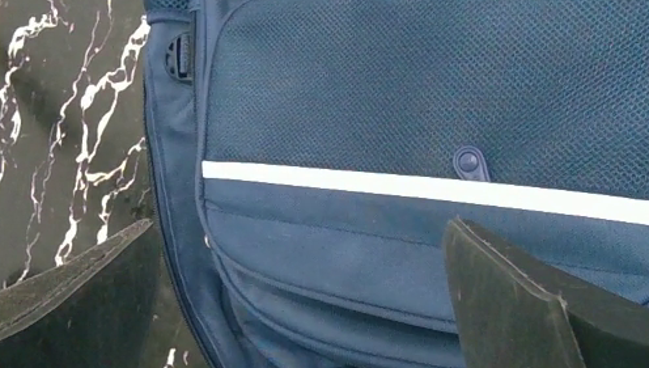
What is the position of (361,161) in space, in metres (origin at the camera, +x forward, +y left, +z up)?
(0.267, -0.017, 0.011)

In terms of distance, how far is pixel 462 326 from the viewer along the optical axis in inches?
5.29

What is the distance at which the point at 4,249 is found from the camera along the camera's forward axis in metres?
0.483

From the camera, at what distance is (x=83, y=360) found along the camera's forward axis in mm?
97

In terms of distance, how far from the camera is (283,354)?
0.994 ft

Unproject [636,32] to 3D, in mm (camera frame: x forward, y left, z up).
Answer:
(217, -120, 58)

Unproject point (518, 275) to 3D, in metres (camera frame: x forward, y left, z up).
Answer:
(0.102, -0.034, -0.016)

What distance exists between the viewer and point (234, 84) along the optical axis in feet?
1.007

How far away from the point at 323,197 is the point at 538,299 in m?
0.187

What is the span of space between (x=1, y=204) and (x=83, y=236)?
103 millimetres

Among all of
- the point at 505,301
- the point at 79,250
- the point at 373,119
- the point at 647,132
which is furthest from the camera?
the point at 79,250

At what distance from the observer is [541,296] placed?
0.091 metres

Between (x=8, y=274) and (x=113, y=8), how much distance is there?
0.243m

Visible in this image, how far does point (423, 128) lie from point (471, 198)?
3.8 centimetres

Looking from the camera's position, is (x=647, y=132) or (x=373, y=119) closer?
(x=647, y=132)

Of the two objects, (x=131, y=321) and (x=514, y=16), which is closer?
(x=131, y=321)

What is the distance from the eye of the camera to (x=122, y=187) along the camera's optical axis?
0.429 metres

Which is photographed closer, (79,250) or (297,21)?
(297,21)

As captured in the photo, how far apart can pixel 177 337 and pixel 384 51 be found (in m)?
0.254

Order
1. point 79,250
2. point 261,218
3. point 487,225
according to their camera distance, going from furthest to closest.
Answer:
point 79,250
point 261,218
point 487,225

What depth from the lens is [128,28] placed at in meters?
0.432

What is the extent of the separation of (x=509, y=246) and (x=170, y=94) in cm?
28.7

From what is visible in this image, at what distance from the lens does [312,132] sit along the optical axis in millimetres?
282
